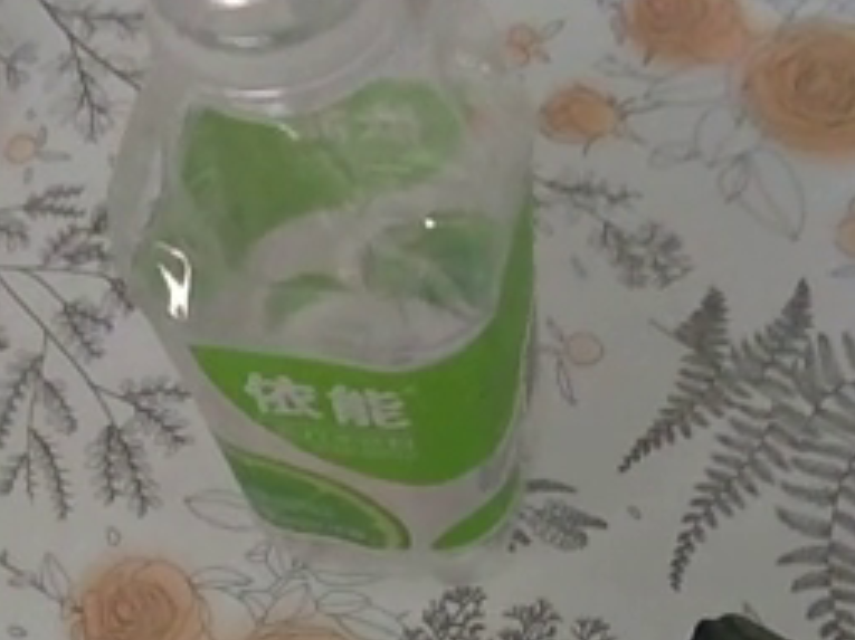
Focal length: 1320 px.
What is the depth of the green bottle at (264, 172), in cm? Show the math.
Physical size ≈ 6.3 cm
Endpoints: (115, 172), (531, 172)
Size in the image = 531 − 115 = 416 px
Distance = focal length × physical size ÷ size in the image = 1320 × 6.3 ÷ 416 = 20.0 cm
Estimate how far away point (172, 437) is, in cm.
30.8
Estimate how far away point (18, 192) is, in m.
0.348
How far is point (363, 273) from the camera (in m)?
0.190
